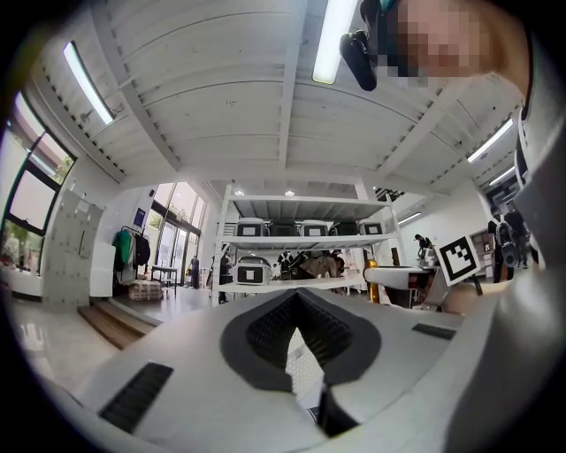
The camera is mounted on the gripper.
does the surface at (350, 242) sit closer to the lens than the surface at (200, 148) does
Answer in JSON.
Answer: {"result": true}
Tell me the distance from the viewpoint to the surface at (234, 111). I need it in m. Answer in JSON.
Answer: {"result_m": 1.2}
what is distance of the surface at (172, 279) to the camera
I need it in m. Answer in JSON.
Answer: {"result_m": 2.6}
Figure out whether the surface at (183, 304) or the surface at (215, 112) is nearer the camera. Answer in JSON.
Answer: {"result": "surface at (215, 112)"}
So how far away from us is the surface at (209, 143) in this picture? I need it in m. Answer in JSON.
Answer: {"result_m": 1.6}
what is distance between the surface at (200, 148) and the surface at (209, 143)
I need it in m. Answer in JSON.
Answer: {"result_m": 0.2}
